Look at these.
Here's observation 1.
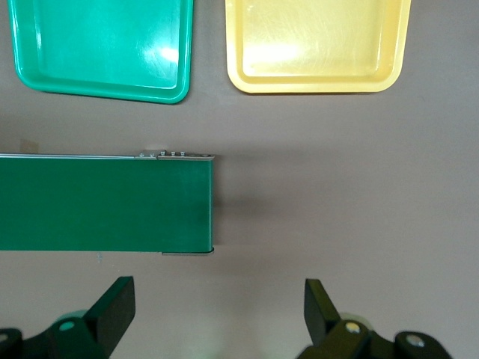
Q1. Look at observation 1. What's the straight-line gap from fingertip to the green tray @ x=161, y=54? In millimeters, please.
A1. ~395 mm

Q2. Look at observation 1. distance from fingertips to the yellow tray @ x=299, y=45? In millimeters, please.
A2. ~405 mm

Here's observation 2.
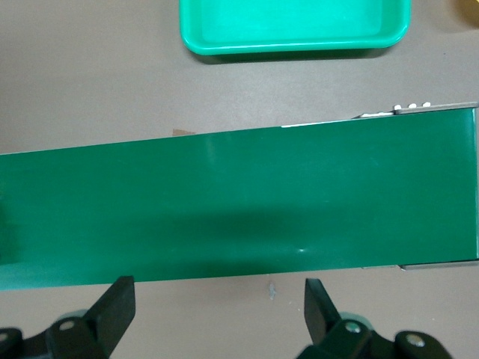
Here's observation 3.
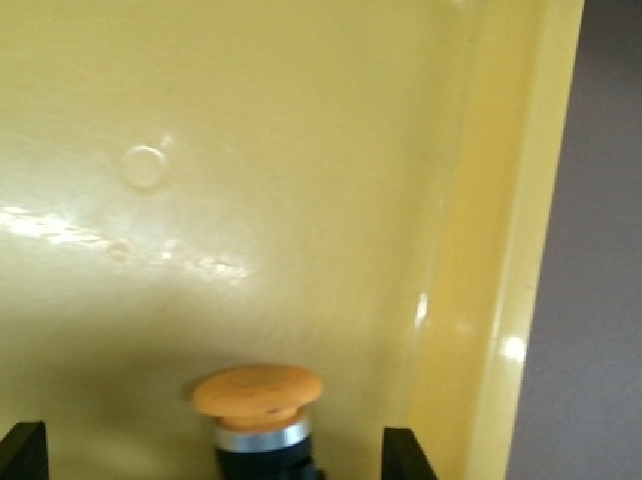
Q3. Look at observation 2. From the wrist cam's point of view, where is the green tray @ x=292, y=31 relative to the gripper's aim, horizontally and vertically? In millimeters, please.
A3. Right by 73 mm, then up by 216 mm

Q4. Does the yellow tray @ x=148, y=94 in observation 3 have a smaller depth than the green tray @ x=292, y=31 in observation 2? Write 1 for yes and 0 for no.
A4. 1

